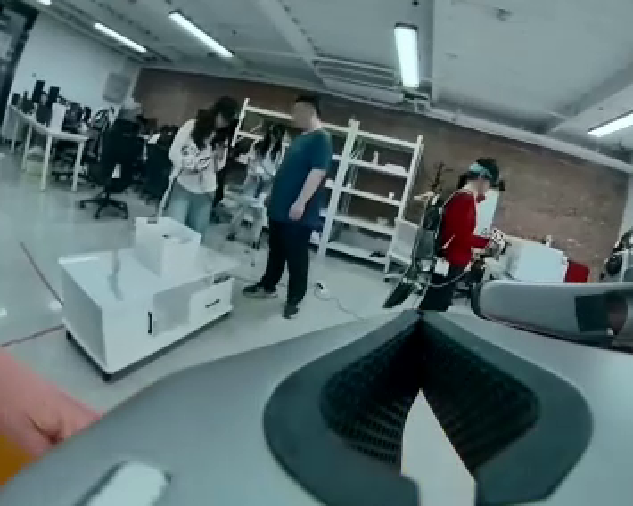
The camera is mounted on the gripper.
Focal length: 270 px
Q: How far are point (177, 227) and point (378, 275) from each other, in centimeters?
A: approx. 257.6 cm
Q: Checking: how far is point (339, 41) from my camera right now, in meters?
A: approx. 2.859 m
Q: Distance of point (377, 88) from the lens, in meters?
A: approx. 3.440 m
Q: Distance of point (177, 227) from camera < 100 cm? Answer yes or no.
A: no
